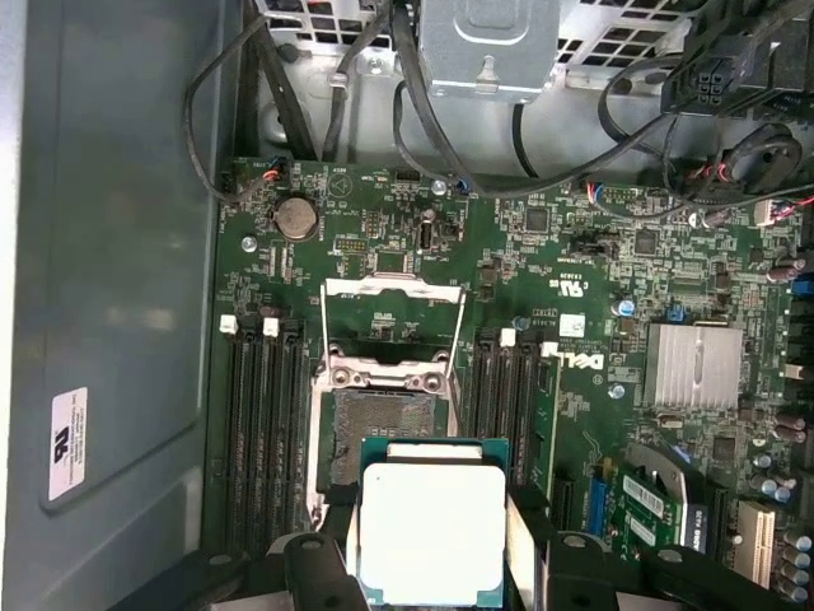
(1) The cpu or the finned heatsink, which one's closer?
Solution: the cpu
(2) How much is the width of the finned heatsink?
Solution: 0.048 m
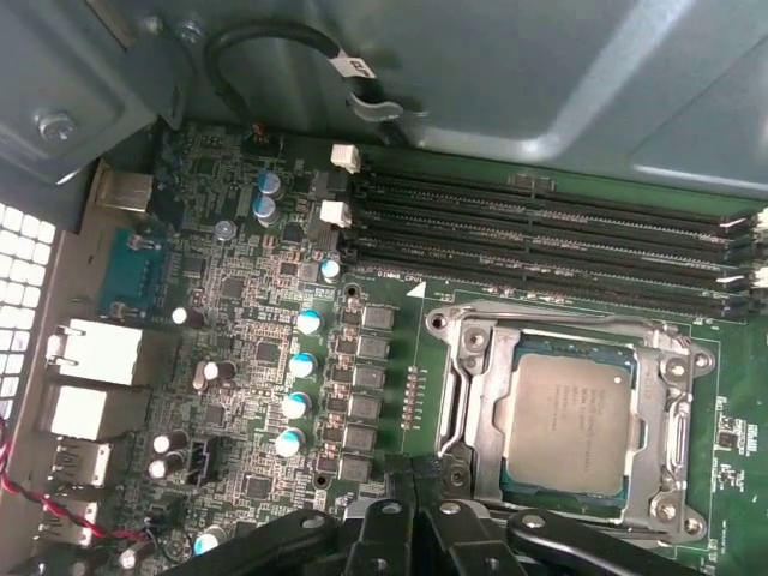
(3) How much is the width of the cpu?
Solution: 0.041 m
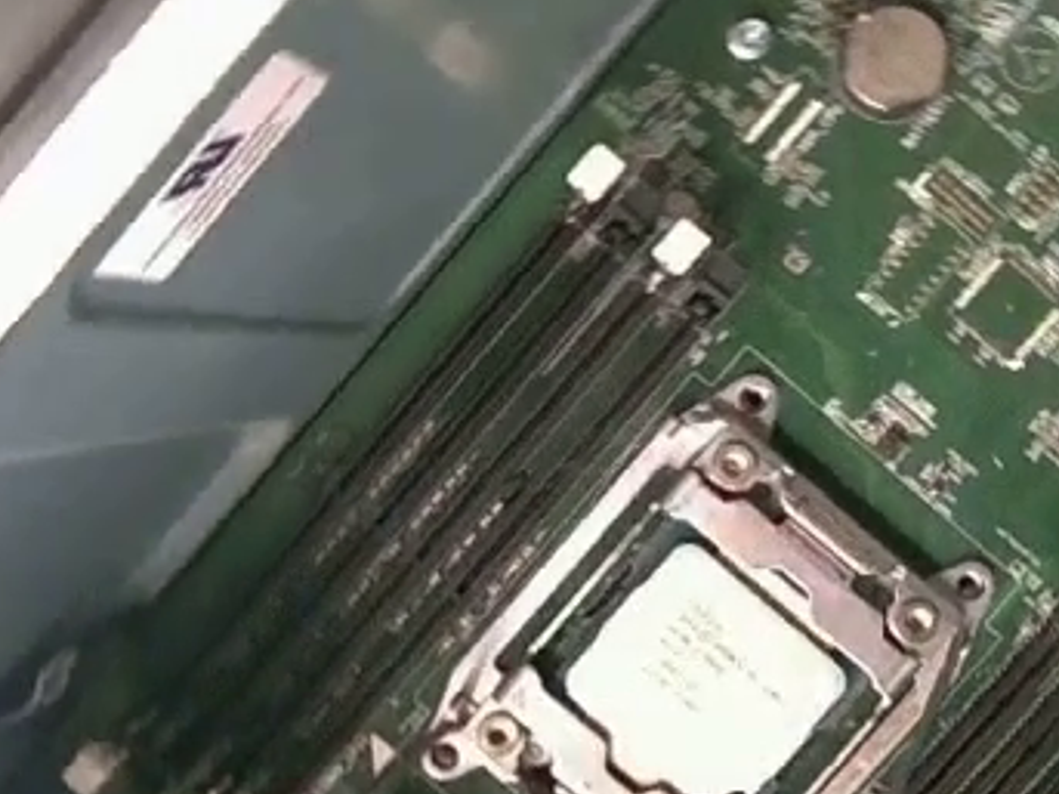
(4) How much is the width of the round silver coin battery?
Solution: 0.021 m
